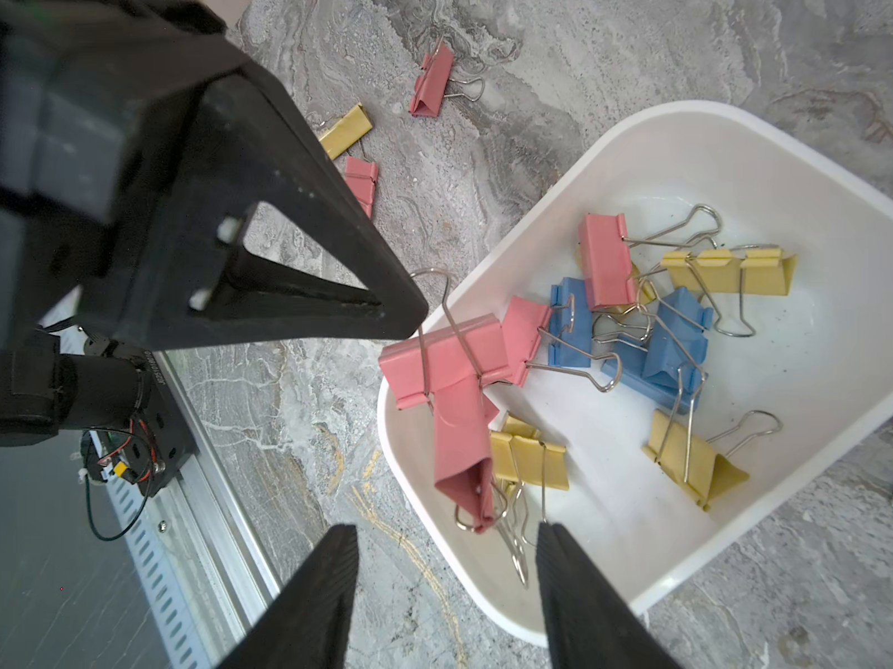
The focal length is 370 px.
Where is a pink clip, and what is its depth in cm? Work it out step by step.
Pixel: (603, 231)
Endpoints: (599, 215), (613, 305)
Size in the image = sqrt((613 - 599)**2 + (305 - 215)**2) = 91 px
Actual size ~ 5.0 cm
Distance from the camera = focal length * actual size / size in the image = 370 * 5.0 / 91 = 20.3 cm
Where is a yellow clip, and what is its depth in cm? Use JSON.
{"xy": [350, 129], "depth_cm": 32.7}
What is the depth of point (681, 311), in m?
0.21
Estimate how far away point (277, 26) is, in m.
0.40
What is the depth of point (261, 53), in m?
0.40
